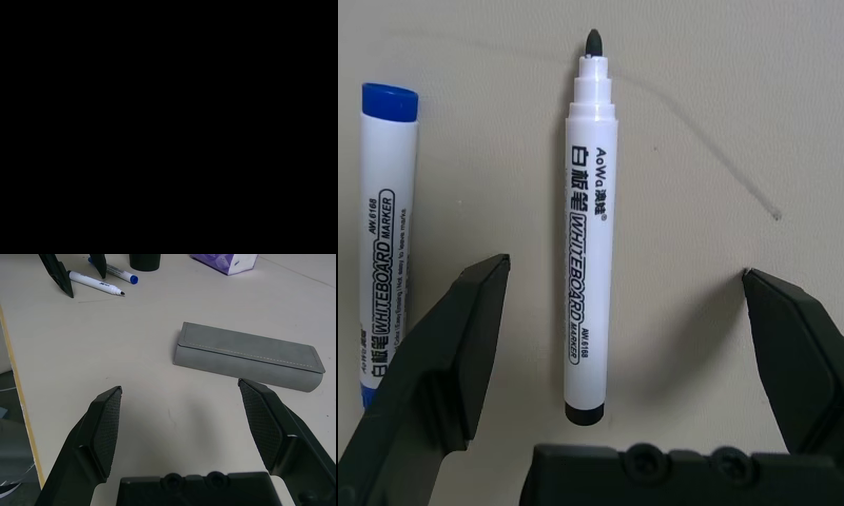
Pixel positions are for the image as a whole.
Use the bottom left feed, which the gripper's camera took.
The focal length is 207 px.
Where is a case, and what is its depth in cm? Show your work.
Pixel: (246, 356)
Opposite edges: (178, 341), (325, 372)
Span in the image = √((325 − 178)² + (372 − 341)²) = 150 px
Real span ≈ 15.6 cm
Distance from the camera = focal length × real span ÷ span in the image = 207 × 15.6 ÷ 150 = 21.5 cm
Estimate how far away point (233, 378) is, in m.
0.23
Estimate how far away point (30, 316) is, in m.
0.28
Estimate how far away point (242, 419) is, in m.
0.20
